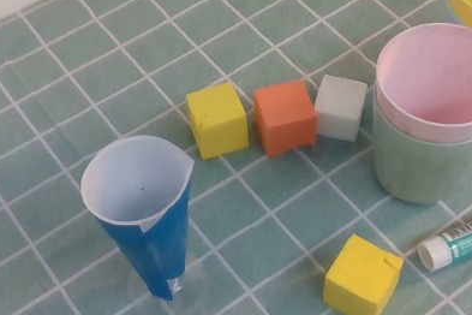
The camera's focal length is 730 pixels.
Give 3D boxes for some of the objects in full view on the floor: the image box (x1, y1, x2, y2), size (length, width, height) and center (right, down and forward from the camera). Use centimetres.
blue cup: [80, 136, 193, 301], [5.5, 5.2, 12.2], [-4.7, 4.6, 42.0] cm
orange cube: [255, 81, 317, 158], [4.0, 3.6, 3.8], [3.3, -2.3, 51.8] cm
yellow cube: [187, 83, 249, 160], [3.8, 3.6, 3.7], [-1.4, -2.2, 52.0] cm

